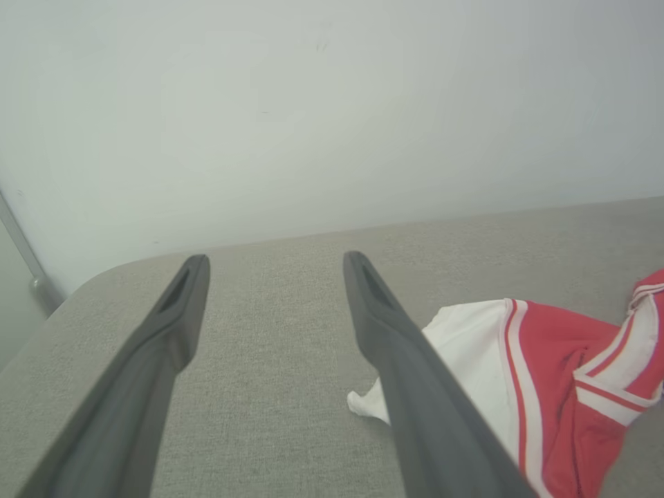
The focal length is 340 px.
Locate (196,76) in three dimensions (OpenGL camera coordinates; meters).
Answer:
(-0.226, 0.289, -0.529)

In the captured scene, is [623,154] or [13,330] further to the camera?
[623,154]

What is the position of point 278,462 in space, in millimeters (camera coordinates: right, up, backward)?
(-34, -137, -215)

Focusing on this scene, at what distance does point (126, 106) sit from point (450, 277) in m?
0.576

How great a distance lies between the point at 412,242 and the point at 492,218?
0.132m

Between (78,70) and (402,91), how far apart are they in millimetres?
549

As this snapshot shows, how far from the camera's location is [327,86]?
0.565 m

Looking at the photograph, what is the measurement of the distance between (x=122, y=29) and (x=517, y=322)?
659 mm

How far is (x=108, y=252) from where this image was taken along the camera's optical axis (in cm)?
66.7

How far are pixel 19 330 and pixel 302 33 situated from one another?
776mm

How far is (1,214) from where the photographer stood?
57.3cm

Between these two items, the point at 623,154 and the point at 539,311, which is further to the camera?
the point at 623,154

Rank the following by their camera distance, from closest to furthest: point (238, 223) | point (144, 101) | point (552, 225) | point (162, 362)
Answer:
point (162, 362), point (552, 225), point (144, 101), point (238, 223)

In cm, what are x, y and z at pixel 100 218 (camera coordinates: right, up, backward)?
(-46.7, 6.2, -62.8)

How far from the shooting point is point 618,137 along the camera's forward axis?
2.206ft

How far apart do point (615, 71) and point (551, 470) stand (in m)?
0.707

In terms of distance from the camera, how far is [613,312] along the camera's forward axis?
30.8 cm

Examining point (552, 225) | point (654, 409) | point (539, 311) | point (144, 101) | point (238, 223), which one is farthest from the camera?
point (238, 223)

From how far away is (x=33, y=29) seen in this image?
45.9 cm

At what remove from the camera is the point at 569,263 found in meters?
0.376

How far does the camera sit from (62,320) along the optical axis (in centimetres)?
36.9

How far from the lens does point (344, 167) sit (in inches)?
24.99

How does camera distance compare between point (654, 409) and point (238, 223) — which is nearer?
point (654, 409)
